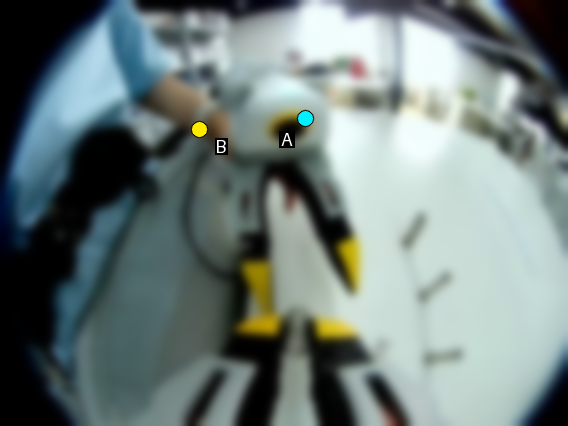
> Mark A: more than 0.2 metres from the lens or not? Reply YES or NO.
NO
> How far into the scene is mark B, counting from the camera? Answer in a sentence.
The camera's distance to mark B comes out to 0.18 metres.
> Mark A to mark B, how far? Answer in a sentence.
Measured in 3D, the distance from mark A to mark B is 0.14 metres.
